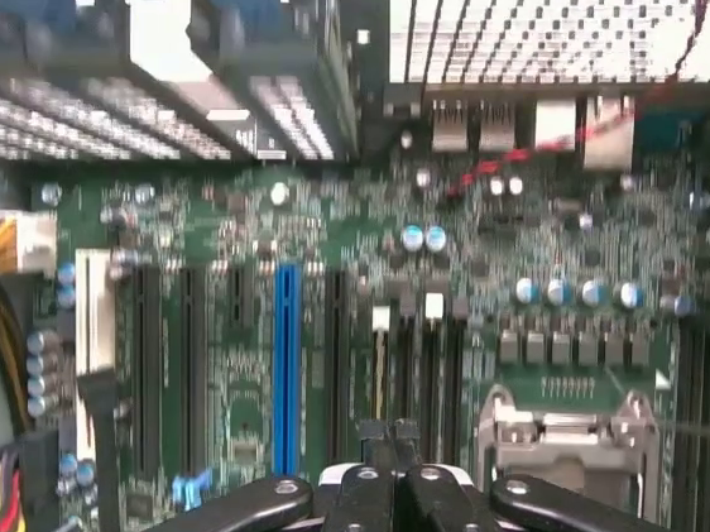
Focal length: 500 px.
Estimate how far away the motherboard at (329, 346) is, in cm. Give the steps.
Physical span ≈ 27.3 cm
Endpoints: (29, 359), (678, 331)
Span in pixels = √((678 - 29)² + (359 - 331)²) = 650 px
Depth = focal length · physical span / span in pixels = 500 · 27.3 / 650 = 21.0 cm
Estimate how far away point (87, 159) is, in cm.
20.5
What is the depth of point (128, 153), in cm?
19.4
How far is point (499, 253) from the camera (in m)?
0.205
